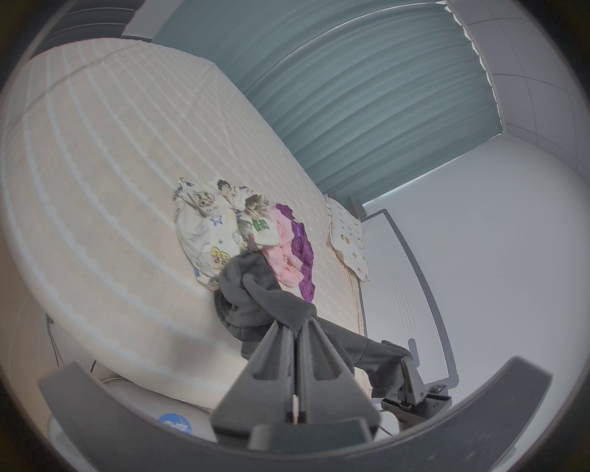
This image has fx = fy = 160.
I'd like the distance from the camera to the spot at x=273, y=261. I need it in inches. Round it.
Answer: ~16 inches.
I'd like the distance from the camera to the spot at x=198, y=180. I need it in inches. Round it.
Answer: ~14 inches.
I'd like the distance from the camera to the spot at x=281, y=136. I need it in inches. Round it.
Answer: ~57 inches.
